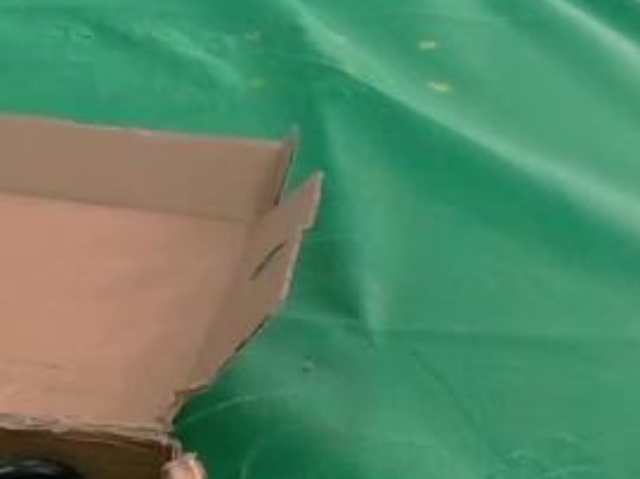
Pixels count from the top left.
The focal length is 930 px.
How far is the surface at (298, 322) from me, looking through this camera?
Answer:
37.4 centimetres
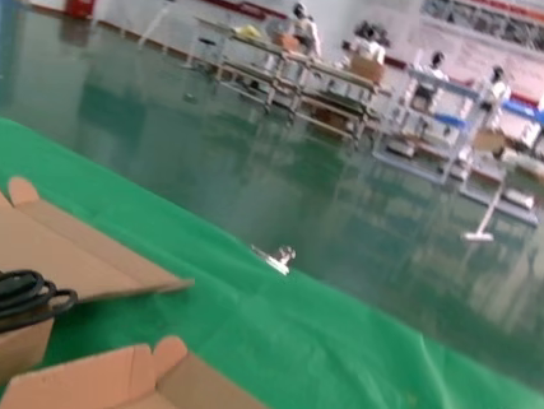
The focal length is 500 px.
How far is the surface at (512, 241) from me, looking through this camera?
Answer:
368.1 centimetres
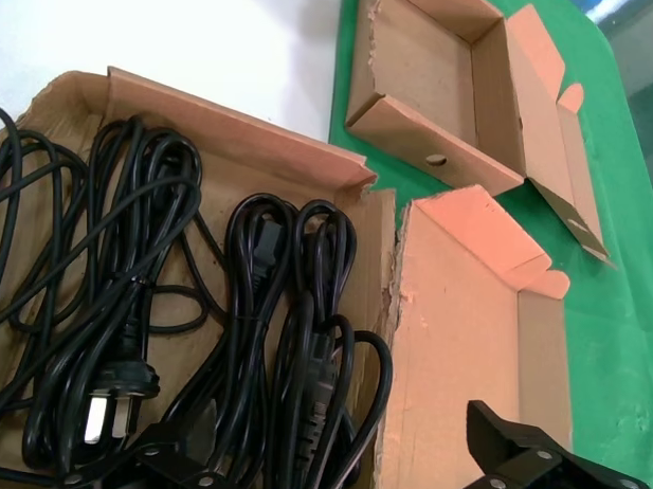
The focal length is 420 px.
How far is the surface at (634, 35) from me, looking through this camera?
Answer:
347.5 centimetres
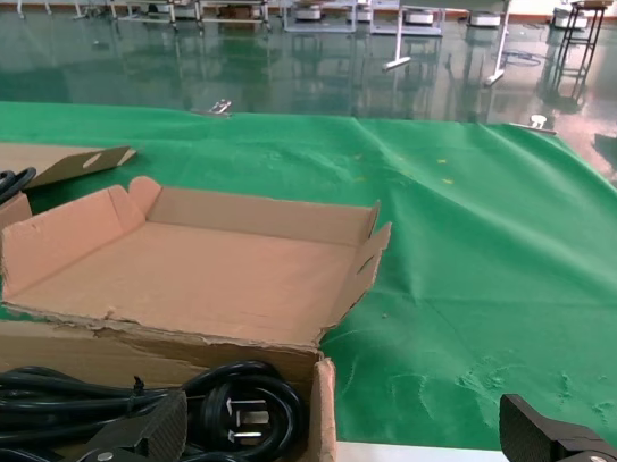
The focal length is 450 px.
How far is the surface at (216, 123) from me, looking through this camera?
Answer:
70.2 centimetres
